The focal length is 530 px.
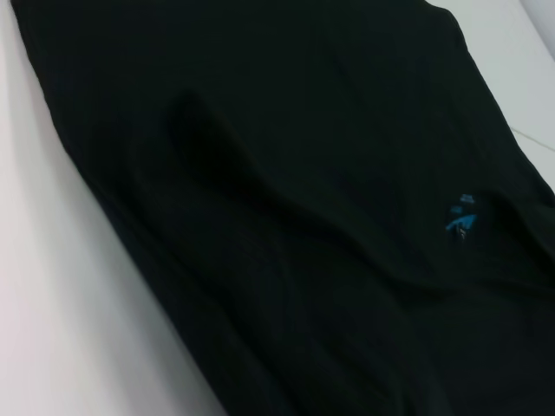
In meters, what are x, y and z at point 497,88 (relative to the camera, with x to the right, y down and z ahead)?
(0.262, -0.143, 0.621)

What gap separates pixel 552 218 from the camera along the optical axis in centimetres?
48.6

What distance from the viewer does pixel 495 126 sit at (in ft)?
1.714

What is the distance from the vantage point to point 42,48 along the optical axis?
0.225 metres

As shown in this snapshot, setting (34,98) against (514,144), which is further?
(514,144)

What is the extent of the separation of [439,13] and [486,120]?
0.456 ft

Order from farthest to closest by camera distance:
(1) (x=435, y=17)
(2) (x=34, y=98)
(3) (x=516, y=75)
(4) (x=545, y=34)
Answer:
(4) (x=545, y=34), (3) (x=516, y=75), (1) (x=435, y=17), (2) (x=34, y=98)

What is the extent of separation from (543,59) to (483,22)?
209mm

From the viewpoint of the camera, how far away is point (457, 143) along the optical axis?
1.519 feet

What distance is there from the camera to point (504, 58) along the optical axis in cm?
70.7

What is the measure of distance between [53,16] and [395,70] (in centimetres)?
29.5

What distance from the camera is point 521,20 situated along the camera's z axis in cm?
89.9

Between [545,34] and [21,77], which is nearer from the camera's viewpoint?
[21,77]

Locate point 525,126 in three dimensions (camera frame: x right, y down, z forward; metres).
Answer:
(0.296, -0.098, 0.622)

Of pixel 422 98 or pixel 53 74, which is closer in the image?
pixel 53 74

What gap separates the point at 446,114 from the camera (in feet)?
1.561

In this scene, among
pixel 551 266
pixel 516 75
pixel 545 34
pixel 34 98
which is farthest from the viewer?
pixel 545 34

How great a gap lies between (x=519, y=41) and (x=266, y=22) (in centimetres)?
61.2

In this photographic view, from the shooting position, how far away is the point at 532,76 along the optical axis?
75.8 centimetres

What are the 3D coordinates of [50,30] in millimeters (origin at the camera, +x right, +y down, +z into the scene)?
(-96, -79, 232)

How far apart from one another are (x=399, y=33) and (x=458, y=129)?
10.4cm

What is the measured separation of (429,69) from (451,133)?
6.9 centimetres

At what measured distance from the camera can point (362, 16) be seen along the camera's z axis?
457 millimetres
